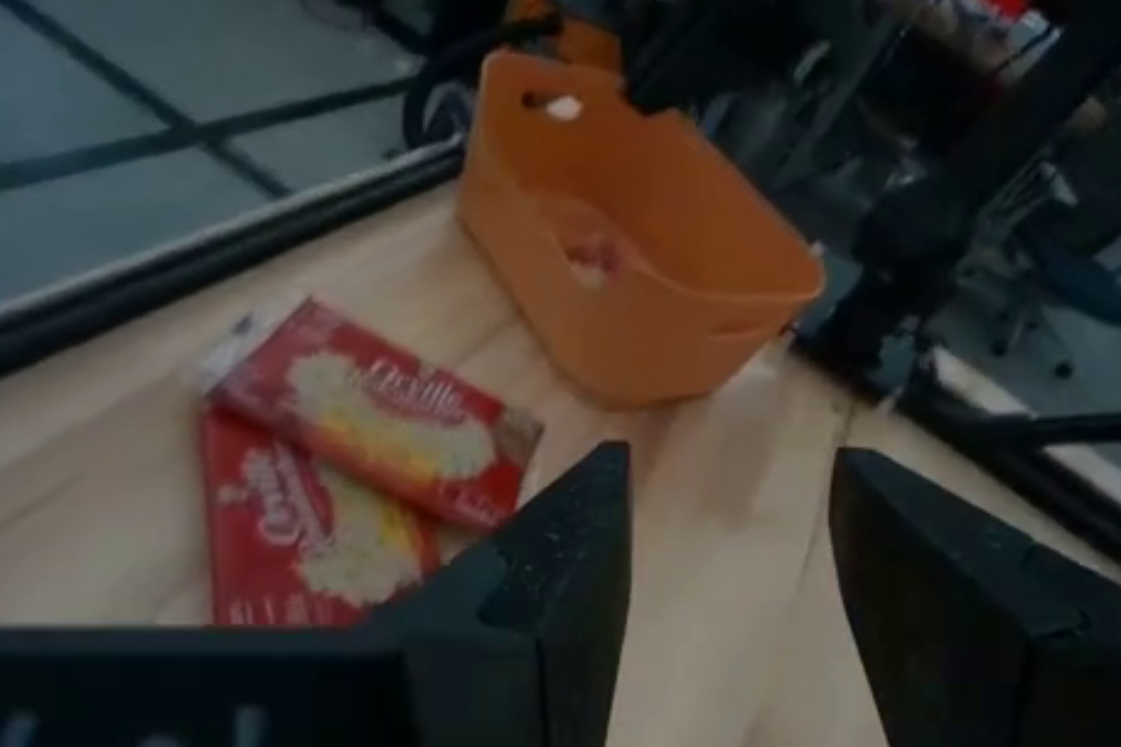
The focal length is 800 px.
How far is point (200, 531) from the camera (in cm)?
34.6
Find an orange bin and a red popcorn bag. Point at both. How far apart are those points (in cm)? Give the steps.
Orange bin: at (669, 318), depth ≈ 49.0 cm
Red popcorn bag: at (308, 374), depth ≈ 41.1 cm
Difference in the image plane ≈ 19.0 cm
Depth difference = 49.0 - 41.1 = 7.9 cm
Distance = √(difference in the image plane² + depth difference²) = √(19.0² + 7.9²) = 20.6 cm
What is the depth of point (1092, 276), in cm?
325.2
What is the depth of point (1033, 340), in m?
3.672
